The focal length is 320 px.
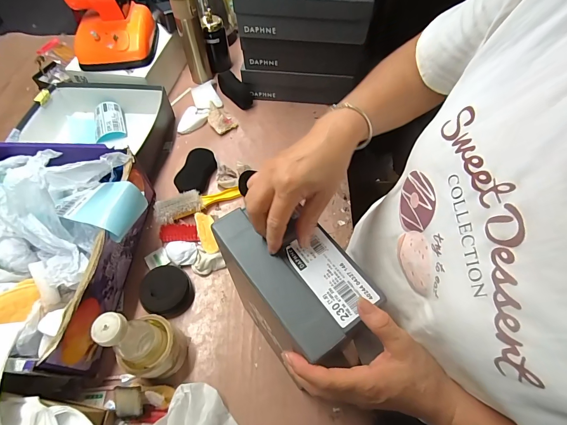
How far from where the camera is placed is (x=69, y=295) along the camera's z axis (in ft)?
1.879

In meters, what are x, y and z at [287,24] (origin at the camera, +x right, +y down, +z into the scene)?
(0.009, -0.417, 0.706)

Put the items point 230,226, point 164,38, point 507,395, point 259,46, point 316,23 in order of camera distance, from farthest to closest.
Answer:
point 164,38, point 259,46, point 316,23, point 230,226, point 507,395

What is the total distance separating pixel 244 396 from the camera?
1.725ft

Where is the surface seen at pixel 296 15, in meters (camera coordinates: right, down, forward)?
(0.028, -0.425, 0.686)

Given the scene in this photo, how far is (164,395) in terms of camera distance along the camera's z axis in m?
0.507

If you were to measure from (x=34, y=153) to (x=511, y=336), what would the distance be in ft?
2.636

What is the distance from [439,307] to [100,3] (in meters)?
0.961

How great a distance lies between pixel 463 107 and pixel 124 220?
0.529 metres

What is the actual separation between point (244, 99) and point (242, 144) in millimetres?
175

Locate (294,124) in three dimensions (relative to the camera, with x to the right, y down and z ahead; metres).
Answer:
(0.029, -0.231, 0.837)

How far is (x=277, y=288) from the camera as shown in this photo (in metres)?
0.321

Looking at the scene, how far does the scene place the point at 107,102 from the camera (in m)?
0.834

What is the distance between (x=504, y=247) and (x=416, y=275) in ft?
0.300

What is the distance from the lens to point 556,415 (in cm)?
18.9

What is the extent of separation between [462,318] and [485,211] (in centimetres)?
7.8

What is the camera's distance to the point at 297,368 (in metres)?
0.281

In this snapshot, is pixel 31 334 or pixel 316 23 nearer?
pixel 31 334

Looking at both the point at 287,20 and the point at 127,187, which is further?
the point at 287,20

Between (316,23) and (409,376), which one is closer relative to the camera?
(409,376)

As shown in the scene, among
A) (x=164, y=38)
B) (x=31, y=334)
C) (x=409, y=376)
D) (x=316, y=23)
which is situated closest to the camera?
(x=409, y=376)

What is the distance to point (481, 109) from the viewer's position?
23.6 cm

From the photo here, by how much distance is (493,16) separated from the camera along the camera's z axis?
25.8cm
